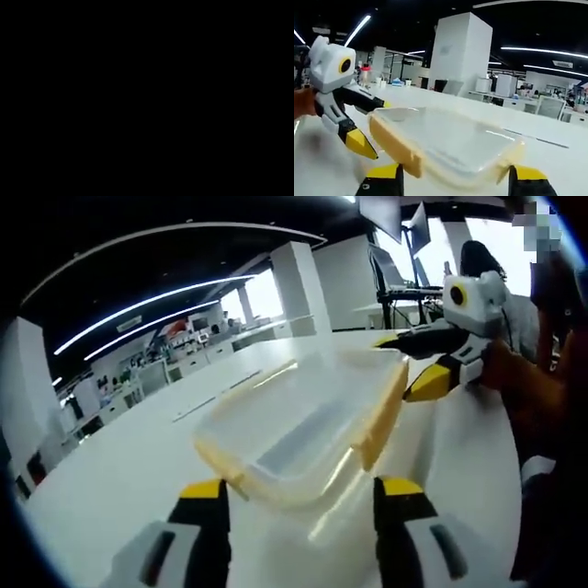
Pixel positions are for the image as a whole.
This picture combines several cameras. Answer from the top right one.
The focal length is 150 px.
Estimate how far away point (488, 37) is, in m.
3.64
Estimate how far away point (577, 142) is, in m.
0.42
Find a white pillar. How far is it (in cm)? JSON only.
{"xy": [462, 53], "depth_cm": 317.5}
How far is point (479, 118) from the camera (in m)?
0.66
